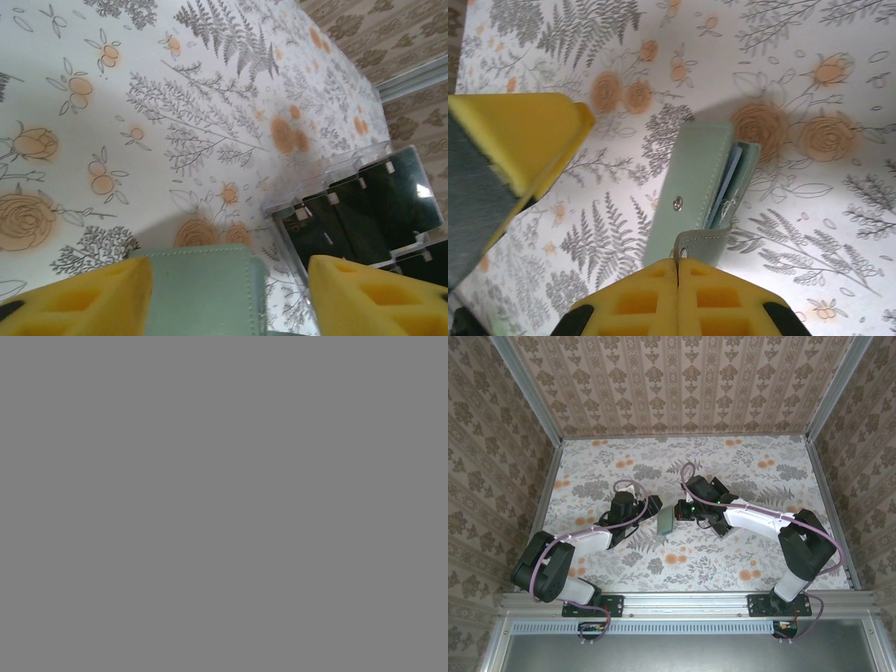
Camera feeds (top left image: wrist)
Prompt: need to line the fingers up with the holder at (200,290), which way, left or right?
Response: Left.

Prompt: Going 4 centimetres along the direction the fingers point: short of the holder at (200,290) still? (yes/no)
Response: No.

